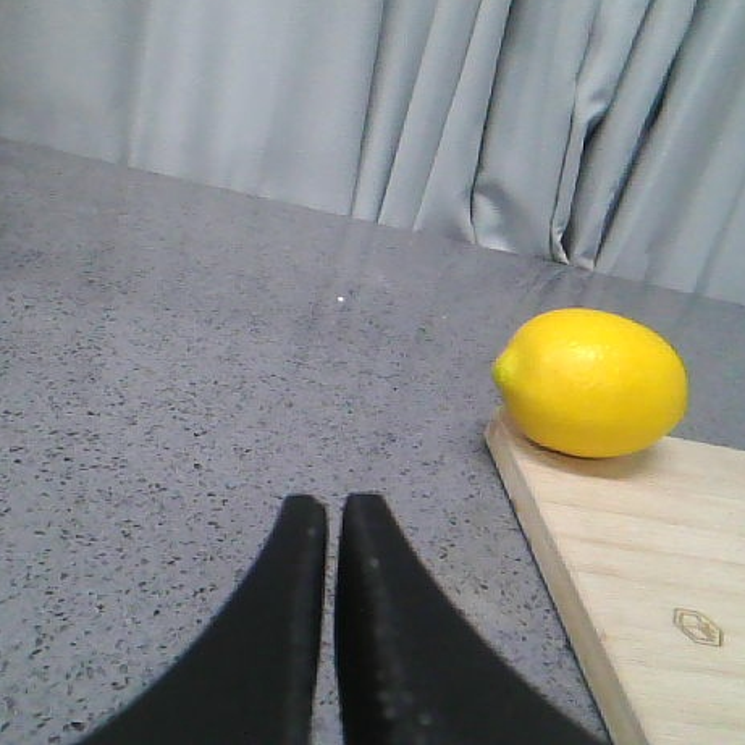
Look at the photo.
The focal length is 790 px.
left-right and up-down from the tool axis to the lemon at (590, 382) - 0.11 m right and 0.06 m down.
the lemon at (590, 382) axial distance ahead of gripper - 0.20 m.
